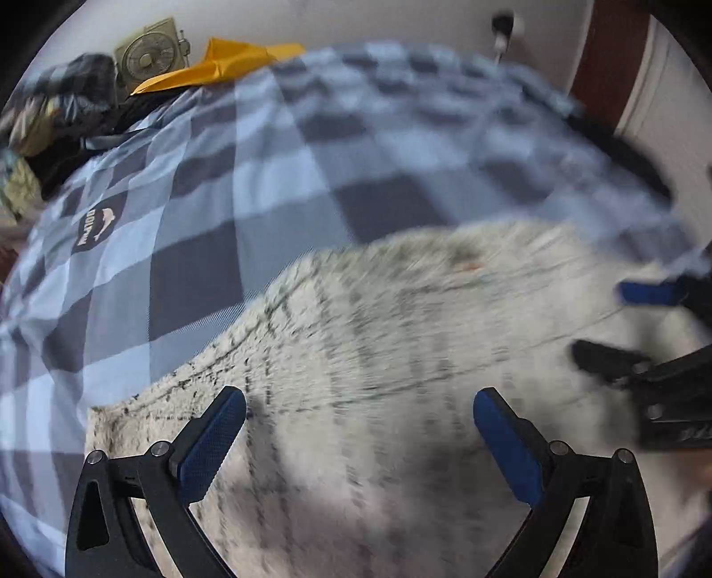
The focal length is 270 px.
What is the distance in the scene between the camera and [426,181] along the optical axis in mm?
216

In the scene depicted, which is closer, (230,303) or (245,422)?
(245,422)

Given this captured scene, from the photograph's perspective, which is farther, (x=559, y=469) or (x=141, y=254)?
(x=141, y=254)

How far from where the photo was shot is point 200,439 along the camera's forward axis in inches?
2.75

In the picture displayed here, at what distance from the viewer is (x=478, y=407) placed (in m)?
0.10

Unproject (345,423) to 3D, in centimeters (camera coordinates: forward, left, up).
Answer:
(11.8, 0.7, -5.3)

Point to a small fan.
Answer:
(148, 55)

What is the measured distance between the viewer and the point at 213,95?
357mm

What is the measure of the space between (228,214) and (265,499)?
0.650 ft

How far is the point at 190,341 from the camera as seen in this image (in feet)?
0.46

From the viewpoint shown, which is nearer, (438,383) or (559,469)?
(559,469)

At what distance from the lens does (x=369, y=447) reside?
0.369ft

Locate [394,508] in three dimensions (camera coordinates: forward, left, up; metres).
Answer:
(0.099, -0.015, -0.090)

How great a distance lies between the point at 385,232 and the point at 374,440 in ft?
0.43

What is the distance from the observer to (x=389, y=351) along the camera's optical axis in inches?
5.30

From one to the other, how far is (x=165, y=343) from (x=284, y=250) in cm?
9.9

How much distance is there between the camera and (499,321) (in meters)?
0.14

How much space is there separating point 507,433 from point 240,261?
177 millimetres

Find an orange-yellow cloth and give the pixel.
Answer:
(222, 62)
